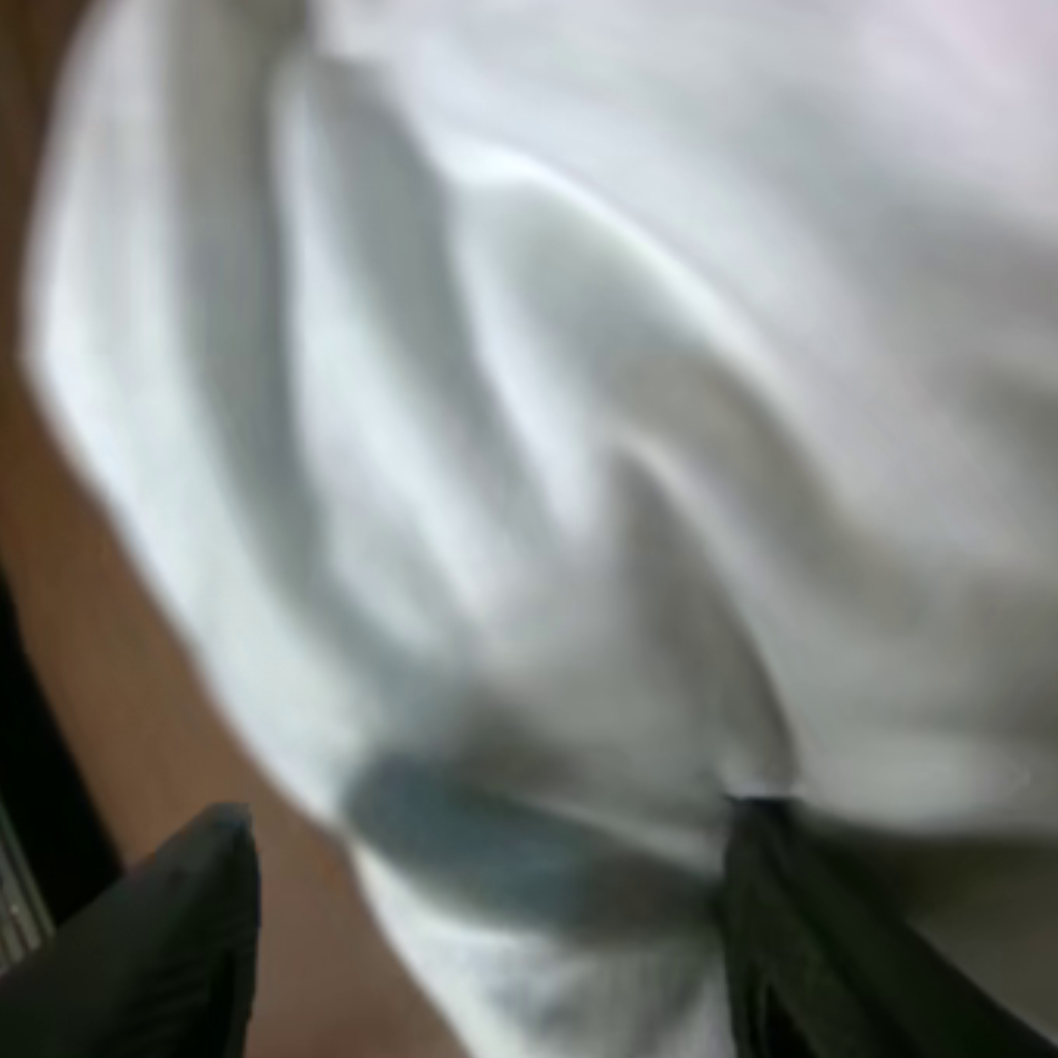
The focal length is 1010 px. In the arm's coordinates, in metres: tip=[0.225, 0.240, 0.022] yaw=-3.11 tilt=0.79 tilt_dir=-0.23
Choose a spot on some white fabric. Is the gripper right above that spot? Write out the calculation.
White fabric: at (763, 371)
Where the gripper would land: (622, 805)
Offset right in the picture ≈ 0.010 m
Offset up in the picture ≈ 0.047 m
Picture right, in the arm's axes = (cos(yaw), sin(yaw)) = (cos(-3.11), sin(-3.11)) = (-1.000, -0.032)
Picture up, in the arm's axes = (-sin(yaw), cos(yaw)) = (0.032, -1.000)
Move = offset right × picture right + offset up × picture up = 0.010 × (-1.000, -0.032) + 0.047 × (0.032, -1.000) = (-0.008, -0.047) m
Target = tip + move = (0.225, 0.240) + (-0.008, -0.047) = (0.217, 0.193) m
Length of the move = √((-0.008)² + (-0.047)²) = 0.048 m
Lined up (within 0.02 m)? 0.048 ≥ 0.02, so no
